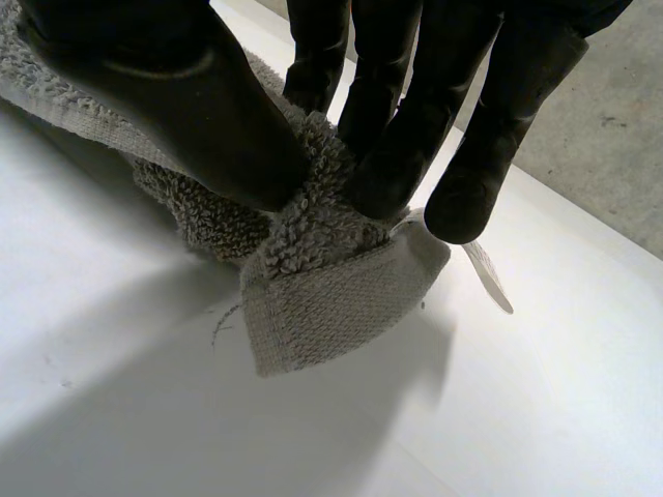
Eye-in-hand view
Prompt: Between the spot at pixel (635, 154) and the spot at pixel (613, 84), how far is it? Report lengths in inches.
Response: about 4 inches

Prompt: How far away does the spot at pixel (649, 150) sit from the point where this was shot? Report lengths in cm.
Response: about 50 centimetres

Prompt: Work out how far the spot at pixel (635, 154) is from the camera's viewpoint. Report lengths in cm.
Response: about 51 centimetres

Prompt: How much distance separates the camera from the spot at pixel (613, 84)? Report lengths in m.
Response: about 0.50 metres

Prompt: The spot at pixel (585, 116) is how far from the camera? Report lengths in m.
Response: about 0.52 metres

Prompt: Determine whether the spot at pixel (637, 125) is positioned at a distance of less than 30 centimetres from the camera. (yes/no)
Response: no

